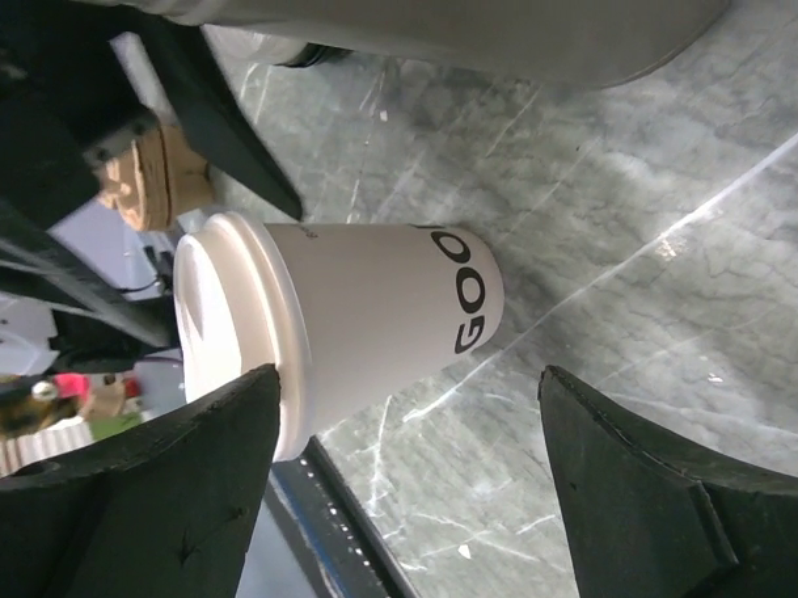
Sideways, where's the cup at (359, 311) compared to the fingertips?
left 0.018 m

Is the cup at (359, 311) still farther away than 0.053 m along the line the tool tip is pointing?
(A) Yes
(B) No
B

